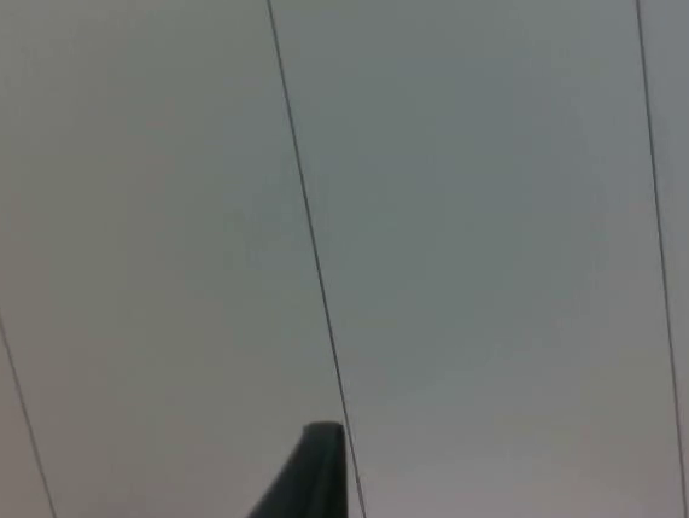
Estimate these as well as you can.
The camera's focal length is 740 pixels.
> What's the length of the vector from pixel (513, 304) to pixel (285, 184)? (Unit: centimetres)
30.6 cm.
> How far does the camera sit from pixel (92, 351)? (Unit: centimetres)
89.9 cm.
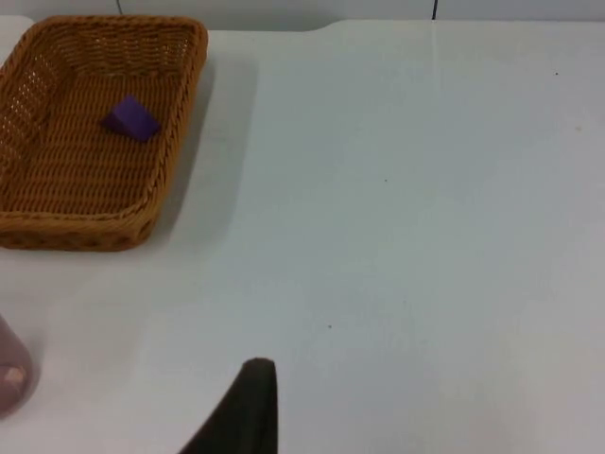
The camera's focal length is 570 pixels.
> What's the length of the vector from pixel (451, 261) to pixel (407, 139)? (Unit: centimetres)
15.8 cm.
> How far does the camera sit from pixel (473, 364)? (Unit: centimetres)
41.6 cm.
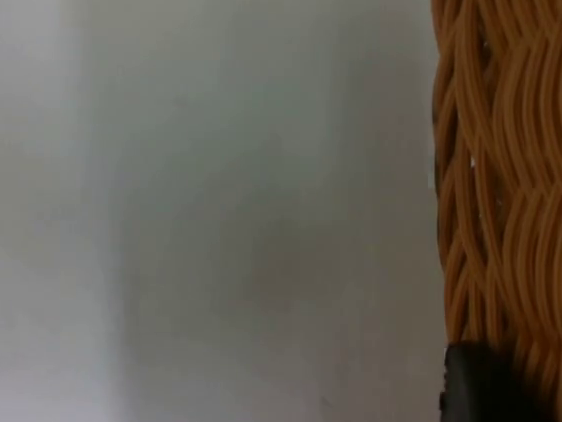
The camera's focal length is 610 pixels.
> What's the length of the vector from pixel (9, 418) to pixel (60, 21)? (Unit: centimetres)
9.7 cm.
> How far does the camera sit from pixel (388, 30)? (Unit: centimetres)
20.2 cm.
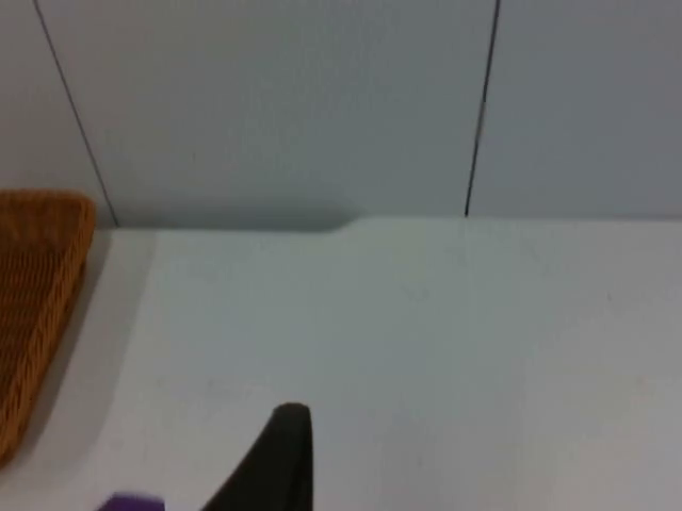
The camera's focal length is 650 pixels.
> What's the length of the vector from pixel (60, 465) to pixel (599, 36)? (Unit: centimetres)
57.0 cm.
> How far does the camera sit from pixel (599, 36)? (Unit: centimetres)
55.5 cm.
